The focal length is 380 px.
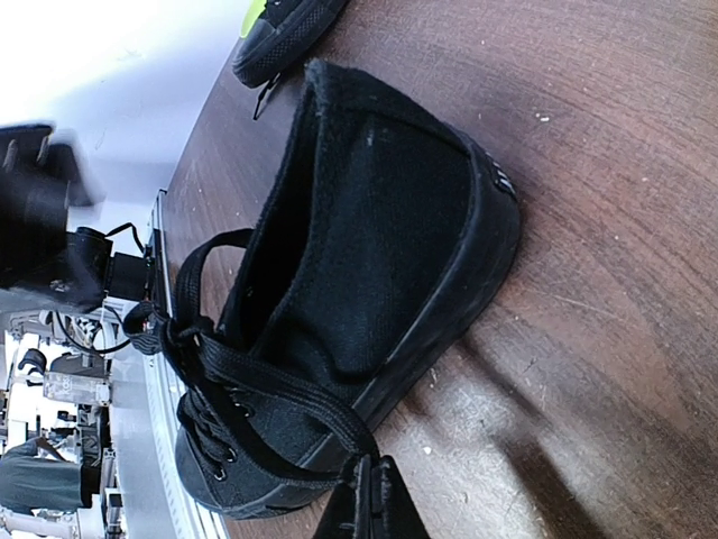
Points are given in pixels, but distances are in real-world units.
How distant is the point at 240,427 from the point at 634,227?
13.4 cm

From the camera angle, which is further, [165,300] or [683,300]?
[165,300]

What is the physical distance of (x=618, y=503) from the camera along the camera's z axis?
0.074 metres

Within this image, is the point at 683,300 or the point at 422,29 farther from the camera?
the point at 422,29

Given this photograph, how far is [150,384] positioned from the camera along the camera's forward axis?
41.6cm

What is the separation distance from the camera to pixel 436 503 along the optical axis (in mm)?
116

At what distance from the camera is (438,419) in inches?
4.94

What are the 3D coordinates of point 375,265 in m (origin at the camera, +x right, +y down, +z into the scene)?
(0.003, 0.000, 0.099)

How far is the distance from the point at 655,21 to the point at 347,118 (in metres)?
0.116

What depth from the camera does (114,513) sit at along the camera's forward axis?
549 mm

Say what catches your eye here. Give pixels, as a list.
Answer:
- black lace (281,387)

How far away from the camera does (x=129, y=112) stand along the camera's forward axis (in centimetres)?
50.7

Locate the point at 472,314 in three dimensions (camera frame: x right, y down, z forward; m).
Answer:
(0.034, 0.015, 0.118)

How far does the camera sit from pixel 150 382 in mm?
414

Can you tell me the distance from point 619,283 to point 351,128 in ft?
0.273

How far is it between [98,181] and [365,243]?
2.212 feet

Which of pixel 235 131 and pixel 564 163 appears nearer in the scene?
pixel 564 163

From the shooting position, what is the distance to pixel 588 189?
0.102 meters
